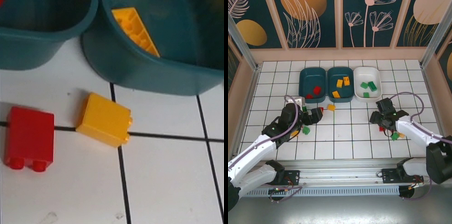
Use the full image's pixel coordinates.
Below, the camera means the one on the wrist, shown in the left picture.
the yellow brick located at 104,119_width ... 4 centimeters
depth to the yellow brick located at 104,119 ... 29 centimeters
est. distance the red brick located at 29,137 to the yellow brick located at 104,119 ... 6 centimeters
